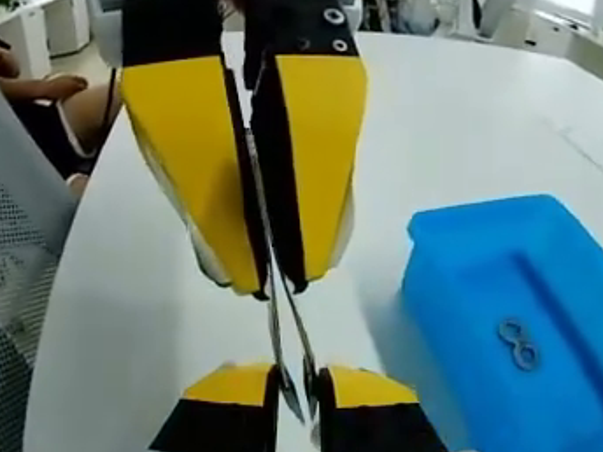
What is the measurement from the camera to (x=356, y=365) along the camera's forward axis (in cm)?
18.2

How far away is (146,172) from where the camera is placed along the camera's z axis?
300mm

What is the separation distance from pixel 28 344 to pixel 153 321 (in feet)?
0.417

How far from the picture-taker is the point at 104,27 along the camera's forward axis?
6.6 cm

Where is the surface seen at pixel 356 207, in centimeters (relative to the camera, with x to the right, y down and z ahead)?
(4.2, -1.4, 27.8)

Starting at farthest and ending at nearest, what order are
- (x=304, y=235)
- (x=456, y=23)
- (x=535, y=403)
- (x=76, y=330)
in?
(x=456, y=23) > (x=76, y=330) > (x=535, y=403) > (x=304, y=235)

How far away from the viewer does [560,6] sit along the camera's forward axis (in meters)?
3.425

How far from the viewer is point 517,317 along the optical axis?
0.199 meters

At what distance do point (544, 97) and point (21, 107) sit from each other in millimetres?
1170

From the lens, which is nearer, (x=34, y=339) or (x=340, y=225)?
(x=340, y=225)

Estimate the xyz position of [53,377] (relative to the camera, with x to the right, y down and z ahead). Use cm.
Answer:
(-13.4, 8.5, 15.6)

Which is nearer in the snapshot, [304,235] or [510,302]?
[304,235]

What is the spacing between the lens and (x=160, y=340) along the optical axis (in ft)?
0.606

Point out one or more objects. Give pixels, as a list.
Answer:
- thin metal tweezers (276, 324)

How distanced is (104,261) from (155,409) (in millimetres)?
111

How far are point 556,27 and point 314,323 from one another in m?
3.452

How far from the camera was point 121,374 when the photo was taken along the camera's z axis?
0.166 metres

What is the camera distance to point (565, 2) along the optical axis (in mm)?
3380
